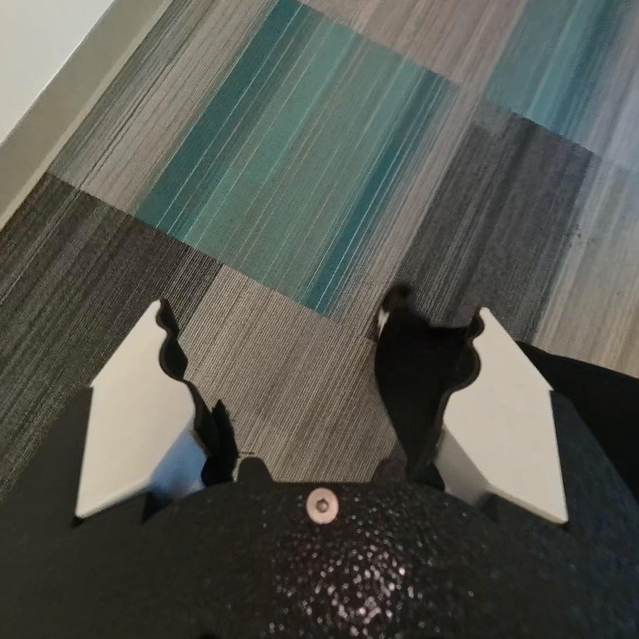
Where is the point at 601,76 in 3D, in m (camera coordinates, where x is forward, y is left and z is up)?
(0.947, -0.996, 0.860)

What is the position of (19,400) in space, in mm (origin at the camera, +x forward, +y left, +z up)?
(691, 772, -209)

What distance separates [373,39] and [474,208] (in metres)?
0.67

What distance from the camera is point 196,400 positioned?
7.8 cm

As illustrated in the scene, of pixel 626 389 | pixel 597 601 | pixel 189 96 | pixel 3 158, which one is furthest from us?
pixel 189 96

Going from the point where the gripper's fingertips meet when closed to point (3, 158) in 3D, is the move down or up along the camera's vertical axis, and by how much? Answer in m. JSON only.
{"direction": "up", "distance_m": 0.400}

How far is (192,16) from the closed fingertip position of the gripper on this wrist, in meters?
1.28

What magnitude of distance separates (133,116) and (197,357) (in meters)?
0.76

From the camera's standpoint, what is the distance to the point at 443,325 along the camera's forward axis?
0.79 metres

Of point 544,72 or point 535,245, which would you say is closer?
point 535,245

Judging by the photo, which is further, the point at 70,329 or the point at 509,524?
the point at 70,329

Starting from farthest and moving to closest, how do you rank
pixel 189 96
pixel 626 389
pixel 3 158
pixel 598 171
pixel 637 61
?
pixel 637 61, pixel 598 171, pixel 189 96, pixel 3 158, pixel 626 389

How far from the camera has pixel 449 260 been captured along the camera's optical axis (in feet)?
2.69

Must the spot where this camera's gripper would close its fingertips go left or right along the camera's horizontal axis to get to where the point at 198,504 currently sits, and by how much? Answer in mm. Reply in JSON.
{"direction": "left", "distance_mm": 23}

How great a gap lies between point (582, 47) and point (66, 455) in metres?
1.68

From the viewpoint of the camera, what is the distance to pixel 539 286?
830 millimetres

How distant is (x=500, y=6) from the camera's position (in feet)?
3.15

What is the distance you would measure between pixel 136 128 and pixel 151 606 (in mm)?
1120

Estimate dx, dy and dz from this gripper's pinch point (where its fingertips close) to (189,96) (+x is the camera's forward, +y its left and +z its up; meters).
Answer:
(0.683, 0.405, 0.680)

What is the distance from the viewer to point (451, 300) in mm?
806

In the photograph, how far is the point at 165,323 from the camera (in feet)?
0.36

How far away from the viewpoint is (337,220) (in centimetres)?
81.5

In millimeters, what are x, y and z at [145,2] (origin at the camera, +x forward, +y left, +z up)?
(813, 528, 962)

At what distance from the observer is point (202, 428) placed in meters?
0.07

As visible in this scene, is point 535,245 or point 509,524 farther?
point 535,245

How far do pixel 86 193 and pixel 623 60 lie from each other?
1.86m

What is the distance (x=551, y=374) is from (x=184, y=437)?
35.6 centimetres
